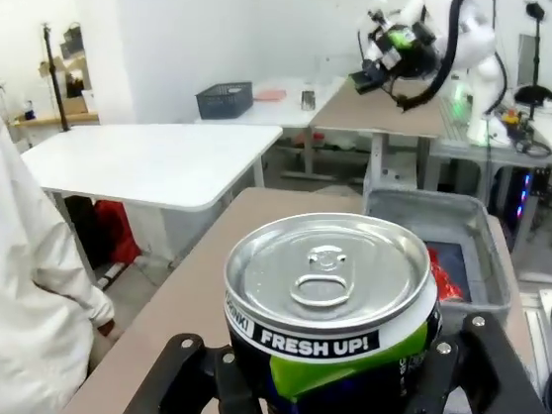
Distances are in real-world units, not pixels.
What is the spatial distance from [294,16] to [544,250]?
259.2 centimetres

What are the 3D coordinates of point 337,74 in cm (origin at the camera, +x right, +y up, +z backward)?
(53.2, 112.3, -289.1)

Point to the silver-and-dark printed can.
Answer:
(331, 318)

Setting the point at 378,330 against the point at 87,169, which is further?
the point at 87,169

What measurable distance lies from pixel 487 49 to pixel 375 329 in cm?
66.5

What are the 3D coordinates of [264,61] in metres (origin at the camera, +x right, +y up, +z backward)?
(-0.095, 1.310, -3.069)

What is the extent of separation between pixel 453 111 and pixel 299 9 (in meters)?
1.61

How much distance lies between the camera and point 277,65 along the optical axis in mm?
3053

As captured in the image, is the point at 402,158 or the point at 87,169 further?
the point at 402,158

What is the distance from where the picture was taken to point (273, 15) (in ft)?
9.19

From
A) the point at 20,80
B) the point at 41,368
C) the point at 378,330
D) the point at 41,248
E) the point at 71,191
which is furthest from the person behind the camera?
the point at 20,80

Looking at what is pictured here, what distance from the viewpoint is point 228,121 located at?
5.600ft

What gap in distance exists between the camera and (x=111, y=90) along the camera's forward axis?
5.351 feet

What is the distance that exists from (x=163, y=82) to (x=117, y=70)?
1.070ft

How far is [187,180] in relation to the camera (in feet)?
3.12

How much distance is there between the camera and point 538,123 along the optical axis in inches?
57.83

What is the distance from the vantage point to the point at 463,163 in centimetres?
162.4

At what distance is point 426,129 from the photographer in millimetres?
1471
